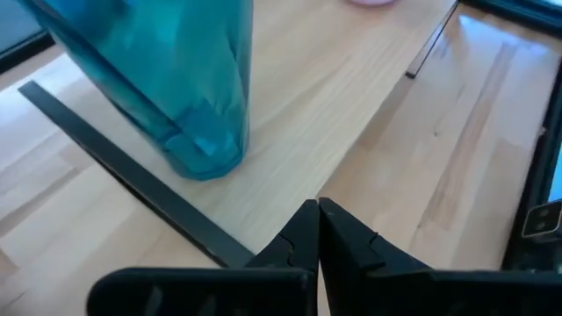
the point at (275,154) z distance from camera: 20.7 centimeters.
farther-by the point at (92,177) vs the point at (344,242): 28.0 centimeters.
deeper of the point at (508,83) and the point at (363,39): The point at (508,83).
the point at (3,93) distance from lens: 40.7 centimeters.
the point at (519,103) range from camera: 45.4 centimeters.
